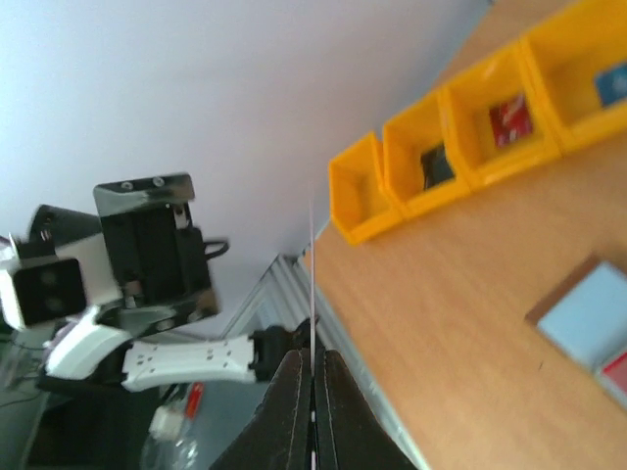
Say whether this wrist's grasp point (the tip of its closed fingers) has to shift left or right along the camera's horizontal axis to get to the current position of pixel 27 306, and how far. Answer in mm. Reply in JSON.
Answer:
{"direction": "left", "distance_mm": 180}

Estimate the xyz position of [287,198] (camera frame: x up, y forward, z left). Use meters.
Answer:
(0.075, 0.852, 0.051)

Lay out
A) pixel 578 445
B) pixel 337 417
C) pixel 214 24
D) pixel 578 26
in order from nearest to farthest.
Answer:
pixel 337 417, pixel 578 445, pixel 578 26, pixel 214 24

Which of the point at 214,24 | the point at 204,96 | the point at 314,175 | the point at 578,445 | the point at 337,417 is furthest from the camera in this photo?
the point at 314,175

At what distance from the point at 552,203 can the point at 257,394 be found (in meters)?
0.644

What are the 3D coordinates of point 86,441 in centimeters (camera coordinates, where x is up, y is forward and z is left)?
(-192.2, 350.3, 206.1)

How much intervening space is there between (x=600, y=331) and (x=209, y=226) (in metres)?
0.674

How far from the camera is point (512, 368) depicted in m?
0.462

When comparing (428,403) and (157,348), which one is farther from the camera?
(157,348)

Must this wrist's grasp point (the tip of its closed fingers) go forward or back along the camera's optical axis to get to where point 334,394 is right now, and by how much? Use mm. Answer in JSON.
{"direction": "back", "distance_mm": 26}

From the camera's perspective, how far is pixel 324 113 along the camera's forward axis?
0.779 metres

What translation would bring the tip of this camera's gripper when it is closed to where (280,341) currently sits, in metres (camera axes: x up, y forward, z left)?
(-0.139, 0.515, 0.048)

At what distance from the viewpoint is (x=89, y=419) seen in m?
3.628

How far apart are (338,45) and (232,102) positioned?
225 millimetres

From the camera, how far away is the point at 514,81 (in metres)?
0.585

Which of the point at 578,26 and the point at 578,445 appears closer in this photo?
the point at 578,445

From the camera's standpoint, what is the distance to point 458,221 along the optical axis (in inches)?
23.40

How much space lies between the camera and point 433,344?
0.552 m

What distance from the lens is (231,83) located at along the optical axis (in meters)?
0.682

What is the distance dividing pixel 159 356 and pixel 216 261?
0.311m

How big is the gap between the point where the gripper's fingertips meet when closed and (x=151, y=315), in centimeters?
20.3

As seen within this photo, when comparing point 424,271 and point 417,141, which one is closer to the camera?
point 424,271

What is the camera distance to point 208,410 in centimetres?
91.4

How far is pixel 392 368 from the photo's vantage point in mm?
588

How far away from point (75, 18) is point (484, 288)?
27.33 inches

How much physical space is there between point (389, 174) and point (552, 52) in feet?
0.930

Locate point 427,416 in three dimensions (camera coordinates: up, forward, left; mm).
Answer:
(-250, 518, -158)
